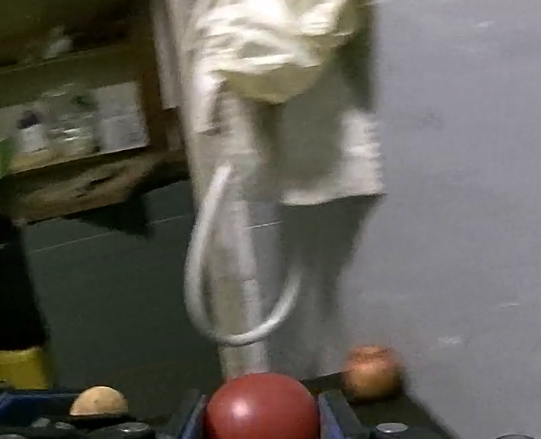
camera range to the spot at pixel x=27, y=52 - 1.91 m
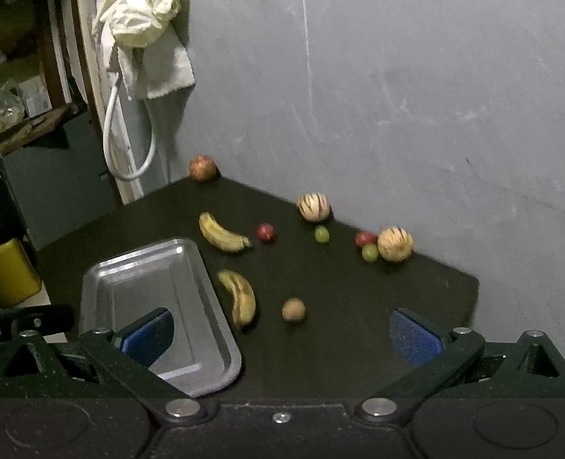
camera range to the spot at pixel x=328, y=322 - 0.41 m
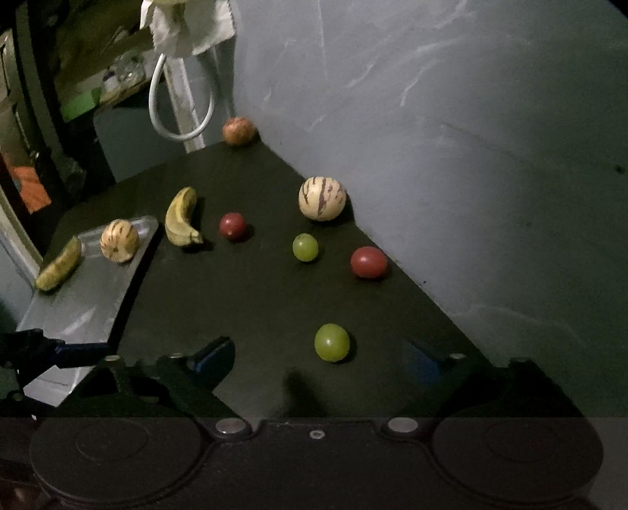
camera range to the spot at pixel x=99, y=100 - 1.28 m
